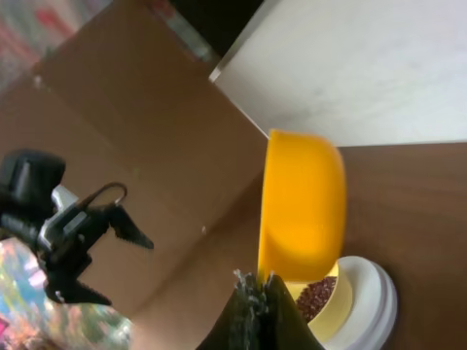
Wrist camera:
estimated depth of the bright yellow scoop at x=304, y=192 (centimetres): 11.3
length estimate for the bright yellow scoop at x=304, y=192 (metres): 0.055
